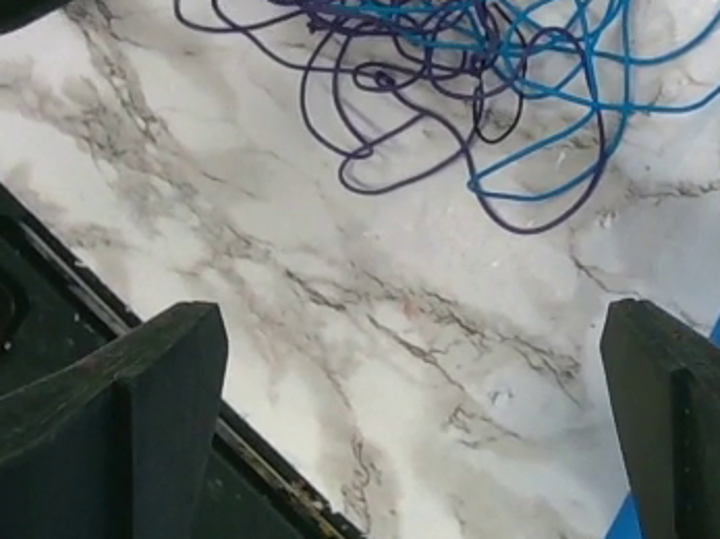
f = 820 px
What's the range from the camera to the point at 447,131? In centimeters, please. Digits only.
30.6
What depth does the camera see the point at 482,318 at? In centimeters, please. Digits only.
31.1
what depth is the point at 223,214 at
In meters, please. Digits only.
0.353
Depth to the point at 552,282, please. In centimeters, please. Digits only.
29.7
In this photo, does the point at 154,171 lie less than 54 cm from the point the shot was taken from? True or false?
true
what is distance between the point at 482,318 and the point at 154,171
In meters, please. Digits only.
0.159
